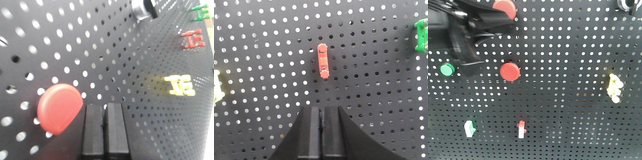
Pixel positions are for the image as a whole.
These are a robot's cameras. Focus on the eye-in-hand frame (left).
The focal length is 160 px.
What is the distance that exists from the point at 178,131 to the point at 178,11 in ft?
0.923

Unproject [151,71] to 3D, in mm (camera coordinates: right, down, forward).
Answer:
(77, -15, 288)

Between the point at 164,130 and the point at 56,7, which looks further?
the point at 164,130

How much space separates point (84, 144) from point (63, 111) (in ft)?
0.232

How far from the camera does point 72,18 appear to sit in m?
0.164

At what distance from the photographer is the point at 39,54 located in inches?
5.49

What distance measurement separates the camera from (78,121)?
0.090 m

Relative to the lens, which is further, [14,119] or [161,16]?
[161,16]

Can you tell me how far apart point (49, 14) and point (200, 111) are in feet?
1.561

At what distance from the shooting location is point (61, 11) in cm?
15.5

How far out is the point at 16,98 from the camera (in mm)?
126

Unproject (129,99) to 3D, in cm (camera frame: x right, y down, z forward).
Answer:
(3.1, 2.7, 23.6)

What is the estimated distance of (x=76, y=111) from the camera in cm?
14.8

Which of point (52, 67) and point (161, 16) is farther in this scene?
point (161, 16)

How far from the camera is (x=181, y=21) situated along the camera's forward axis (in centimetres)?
42.3

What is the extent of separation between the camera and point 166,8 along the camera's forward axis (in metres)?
0.348
